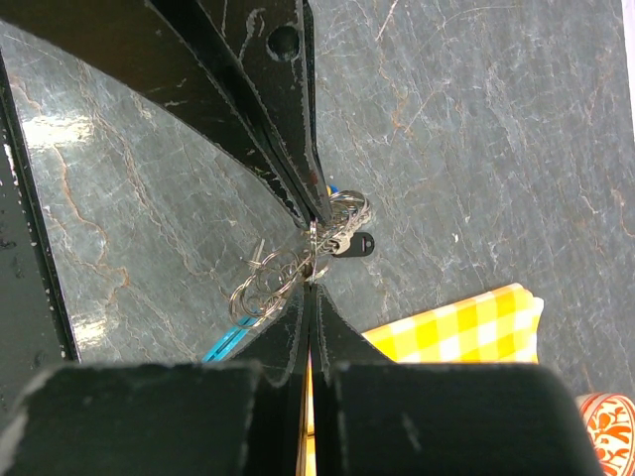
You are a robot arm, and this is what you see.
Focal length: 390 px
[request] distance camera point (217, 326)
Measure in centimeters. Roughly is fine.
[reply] approx. 30 cm
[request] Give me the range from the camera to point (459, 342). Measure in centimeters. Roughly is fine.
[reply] approx. 40 cm
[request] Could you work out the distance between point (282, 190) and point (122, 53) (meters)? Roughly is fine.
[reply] approx. 0.06 m
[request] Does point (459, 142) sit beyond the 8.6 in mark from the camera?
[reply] yes
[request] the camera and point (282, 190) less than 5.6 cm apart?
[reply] no
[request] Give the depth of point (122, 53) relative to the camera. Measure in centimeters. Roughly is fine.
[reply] approx. 7 cm
